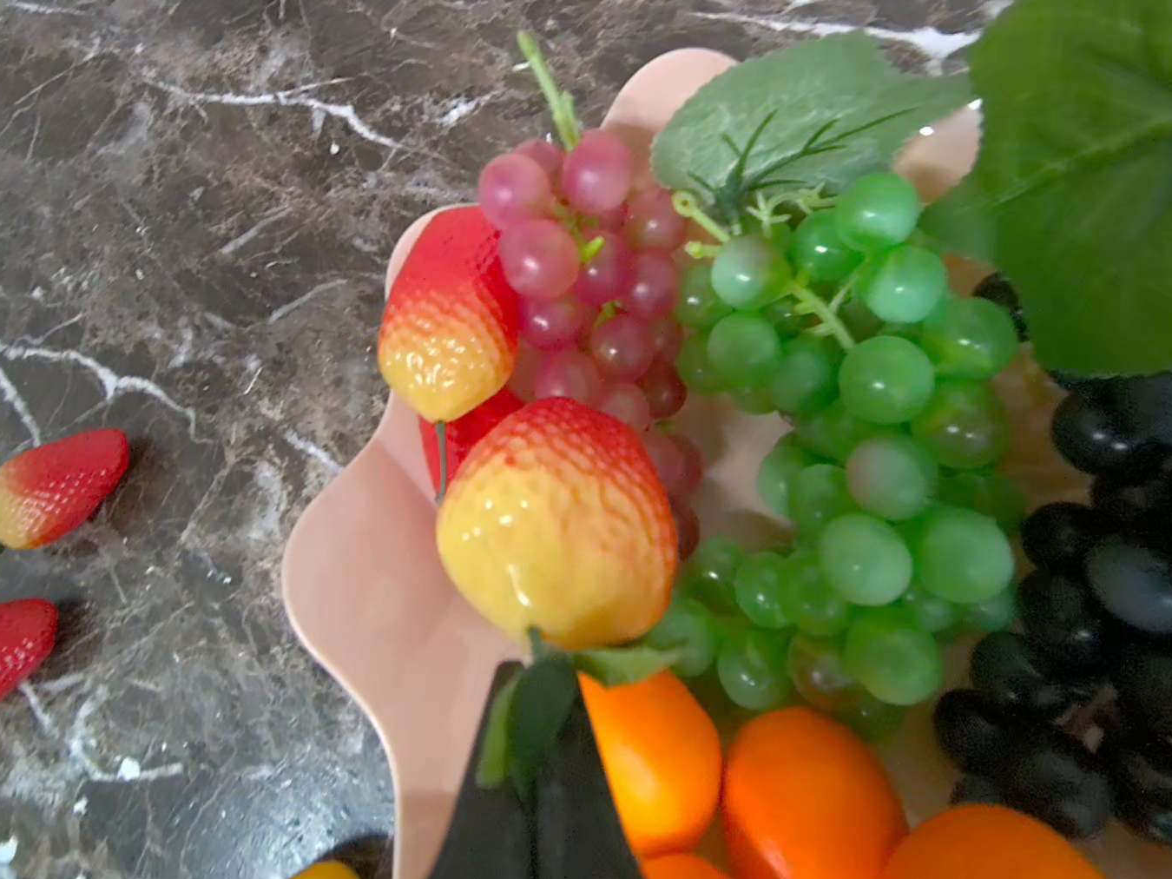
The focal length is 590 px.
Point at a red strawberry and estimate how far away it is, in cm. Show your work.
Position in the image: (452, 305)
Opposite edges: (442, 421), (457, 209)
Size in the image = √((457 − 442)² + (421 − 209)²) = 213 px
Real size ≈ 5.9 cm
Depth = focal length × real size ÷ size in the image = 590 × 5.9 ÷ 213 = 16.3 cm
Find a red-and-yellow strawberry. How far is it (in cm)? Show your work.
Position in the image: (556, 525)
Opposite edges: (461, 465), (670, 591)
Size in the image = √((670 − 461)² + (591 − 465)²) = 244 px
Real size ≈ 4.1 cm
Depth = focal length × real size ÷ size in the image = 590 × 4.1 ÷ 244 = 9.9 cm
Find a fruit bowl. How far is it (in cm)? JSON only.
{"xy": [383, 619], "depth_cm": 16.4}
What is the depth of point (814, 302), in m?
0.16
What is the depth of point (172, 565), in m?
0.25
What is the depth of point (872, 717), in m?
0.14
